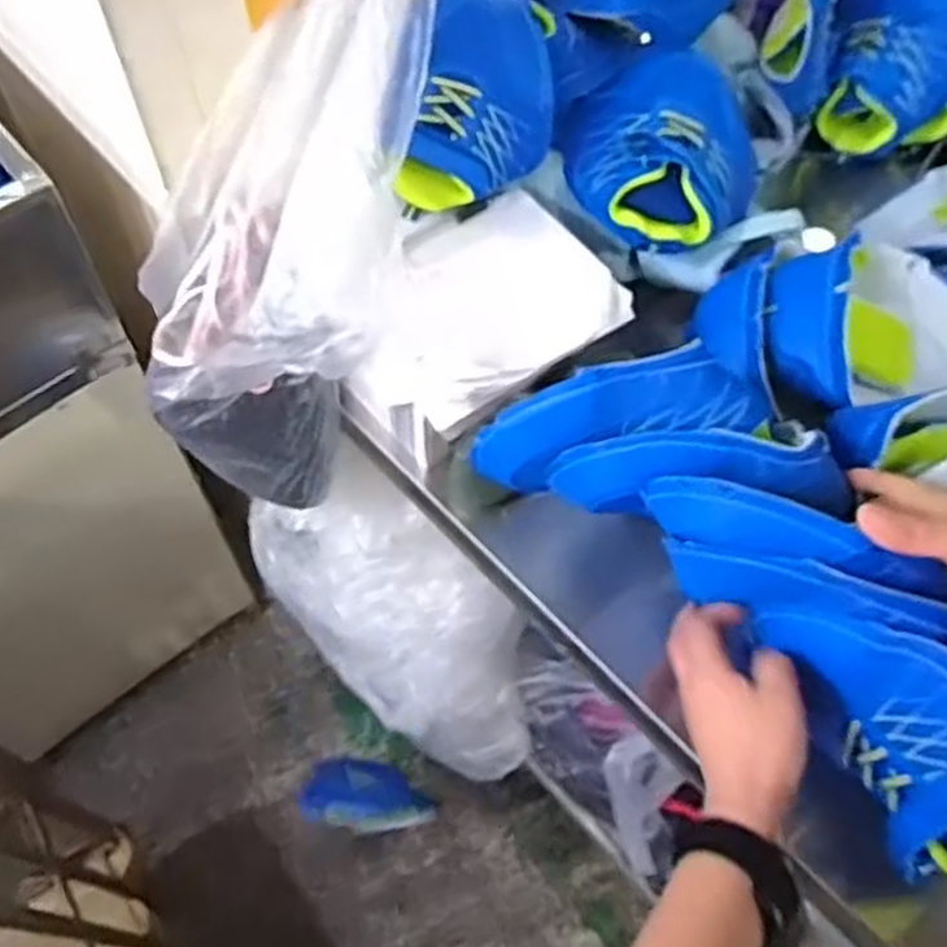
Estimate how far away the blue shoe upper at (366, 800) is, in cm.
114.8
